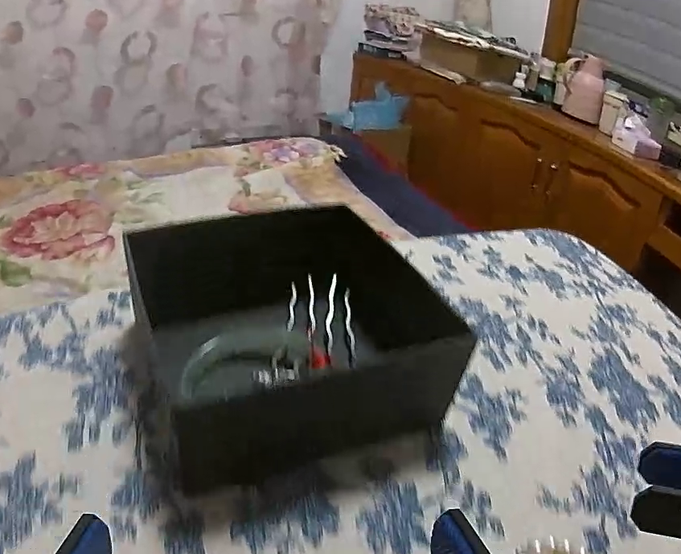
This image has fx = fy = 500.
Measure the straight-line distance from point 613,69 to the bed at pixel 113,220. 1788mm
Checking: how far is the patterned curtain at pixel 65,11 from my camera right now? 1469mm
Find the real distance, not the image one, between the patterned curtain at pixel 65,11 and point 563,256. 1877mm
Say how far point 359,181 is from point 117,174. 622mm
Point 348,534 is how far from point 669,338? 330mm
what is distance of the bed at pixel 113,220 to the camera 974mm
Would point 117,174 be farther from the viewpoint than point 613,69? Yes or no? No
